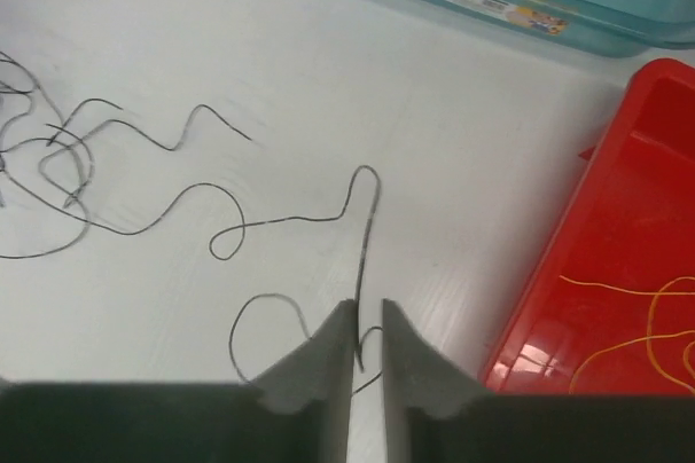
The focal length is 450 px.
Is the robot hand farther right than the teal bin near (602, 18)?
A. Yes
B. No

B.

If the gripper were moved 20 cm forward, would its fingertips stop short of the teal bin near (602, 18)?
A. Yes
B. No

A.

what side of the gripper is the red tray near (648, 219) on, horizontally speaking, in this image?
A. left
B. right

B.

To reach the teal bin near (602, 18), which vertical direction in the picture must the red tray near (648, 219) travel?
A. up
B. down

A.

